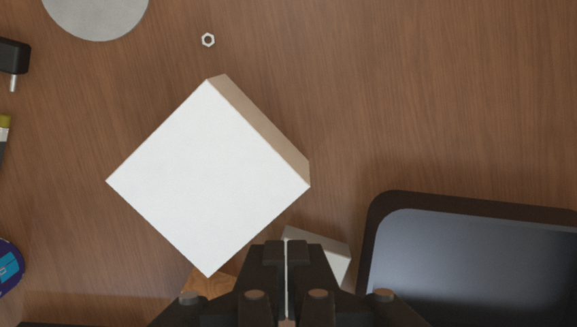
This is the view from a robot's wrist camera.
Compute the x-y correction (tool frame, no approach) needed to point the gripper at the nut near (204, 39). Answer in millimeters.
Move 64 millimetres to the left and 106 millimetres up.
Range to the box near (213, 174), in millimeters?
Maybe 321 millimetres.
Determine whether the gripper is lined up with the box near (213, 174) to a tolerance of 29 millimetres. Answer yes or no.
no
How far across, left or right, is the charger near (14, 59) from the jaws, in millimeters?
Roughly 210 millimetres to the left.
